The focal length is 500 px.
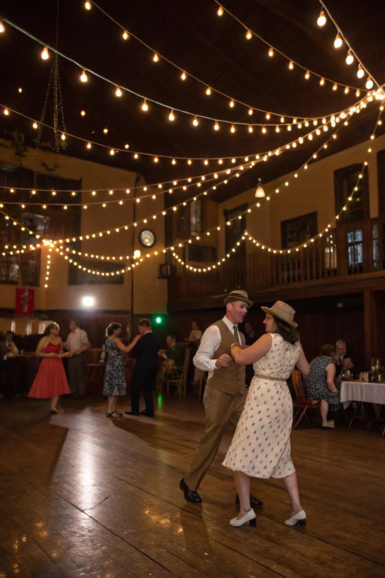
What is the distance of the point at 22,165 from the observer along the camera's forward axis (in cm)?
1265

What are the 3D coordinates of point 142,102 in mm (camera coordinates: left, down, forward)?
(1160, -4347, 11703)

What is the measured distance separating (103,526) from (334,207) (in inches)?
375

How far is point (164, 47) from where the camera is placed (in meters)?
9.77

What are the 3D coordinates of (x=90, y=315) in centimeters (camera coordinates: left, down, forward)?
(273, 72, 1341)

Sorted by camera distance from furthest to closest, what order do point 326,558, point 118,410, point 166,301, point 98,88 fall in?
point 166,301
point 98,88
point 118,410
point 326,558

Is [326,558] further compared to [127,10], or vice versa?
[127,10]

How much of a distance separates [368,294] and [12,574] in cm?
745

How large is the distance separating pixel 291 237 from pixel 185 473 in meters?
9.47

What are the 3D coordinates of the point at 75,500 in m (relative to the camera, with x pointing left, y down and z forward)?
(0.90, 1.62, 3.86)

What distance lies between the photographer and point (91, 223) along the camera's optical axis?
13.7 meters

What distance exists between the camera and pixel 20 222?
41.6 feet

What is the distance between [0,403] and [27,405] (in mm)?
781

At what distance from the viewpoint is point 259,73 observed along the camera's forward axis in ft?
31.8

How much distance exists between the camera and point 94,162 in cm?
1402

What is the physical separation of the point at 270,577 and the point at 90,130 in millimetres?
11922

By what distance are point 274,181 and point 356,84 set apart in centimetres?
419

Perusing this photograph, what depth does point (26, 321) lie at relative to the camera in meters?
12.7

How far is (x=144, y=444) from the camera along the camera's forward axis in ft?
19.6

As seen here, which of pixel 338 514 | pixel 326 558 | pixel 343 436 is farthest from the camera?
pixel 343 436

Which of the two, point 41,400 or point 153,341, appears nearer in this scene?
point 153,341

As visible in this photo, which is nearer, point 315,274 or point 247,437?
point 247,437

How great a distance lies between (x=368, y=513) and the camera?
3.62 meters
